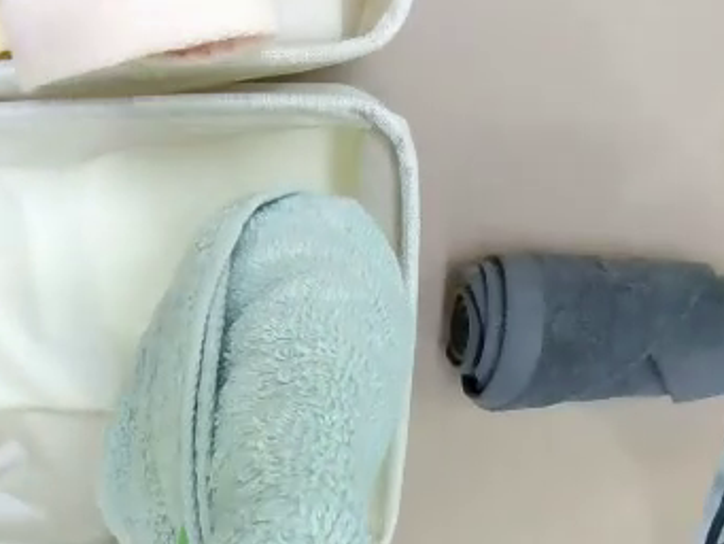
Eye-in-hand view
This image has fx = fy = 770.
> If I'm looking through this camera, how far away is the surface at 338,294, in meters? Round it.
0.17
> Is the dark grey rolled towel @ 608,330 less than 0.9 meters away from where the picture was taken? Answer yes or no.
yes
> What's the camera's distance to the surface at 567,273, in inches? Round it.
16
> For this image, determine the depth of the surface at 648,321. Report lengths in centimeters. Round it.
40
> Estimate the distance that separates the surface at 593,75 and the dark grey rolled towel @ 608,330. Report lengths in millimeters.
152
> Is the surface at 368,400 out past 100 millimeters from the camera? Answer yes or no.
yes
